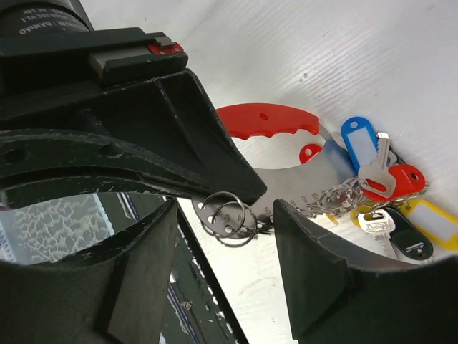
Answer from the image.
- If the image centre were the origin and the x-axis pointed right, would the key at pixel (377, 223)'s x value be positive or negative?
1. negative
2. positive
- 2
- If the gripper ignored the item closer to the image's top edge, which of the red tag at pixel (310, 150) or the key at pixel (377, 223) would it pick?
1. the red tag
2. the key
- 2
